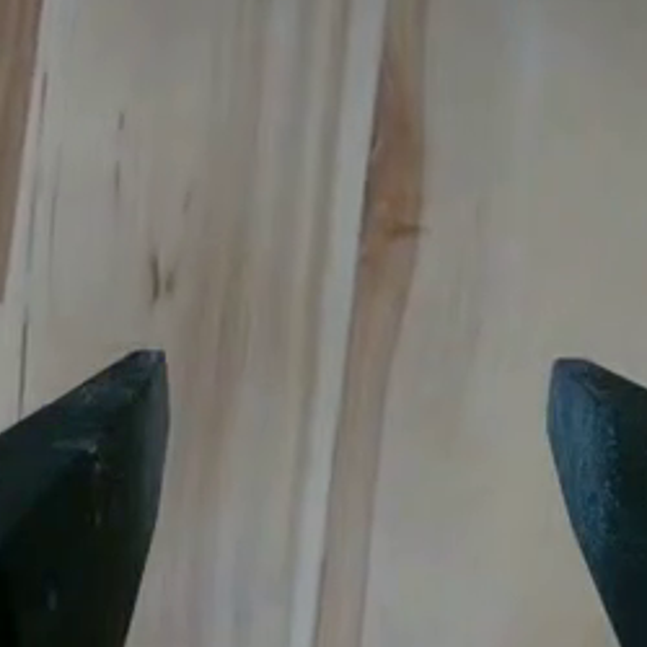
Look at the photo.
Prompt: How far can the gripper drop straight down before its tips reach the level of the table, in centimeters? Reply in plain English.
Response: The fingertips are 10.6 centimeters off the table.

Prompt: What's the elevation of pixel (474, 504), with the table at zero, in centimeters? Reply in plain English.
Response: Pixel (474, 504) is 0.0 centimeters above the table.

